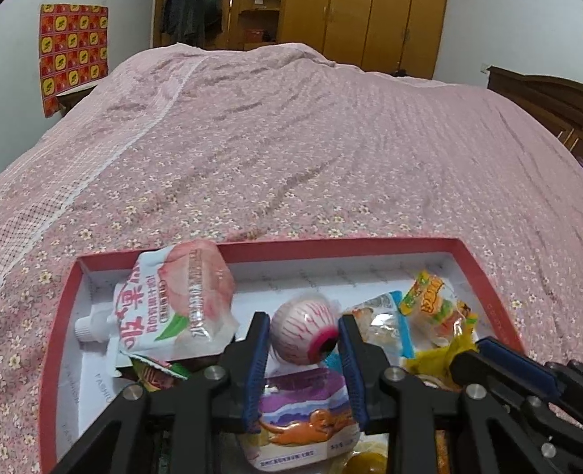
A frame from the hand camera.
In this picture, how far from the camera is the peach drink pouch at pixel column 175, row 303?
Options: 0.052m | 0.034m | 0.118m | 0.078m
0.118m

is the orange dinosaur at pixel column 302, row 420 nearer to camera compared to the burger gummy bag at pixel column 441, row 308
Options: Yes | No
Yes

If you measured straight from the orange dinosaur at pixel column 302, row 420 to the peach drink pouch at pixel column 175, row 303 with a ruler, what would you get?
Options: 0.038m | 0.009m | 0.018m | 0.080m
0.080m

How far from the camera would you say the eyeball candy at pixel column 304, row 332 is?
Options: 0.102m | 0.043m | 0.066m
0.102m

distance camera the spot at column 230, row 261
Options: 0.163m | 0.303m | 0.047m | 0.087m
0.163m

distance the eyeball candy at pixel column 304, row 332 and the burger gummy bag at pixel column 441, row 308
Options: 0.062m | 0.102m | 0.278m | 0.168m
0.102m

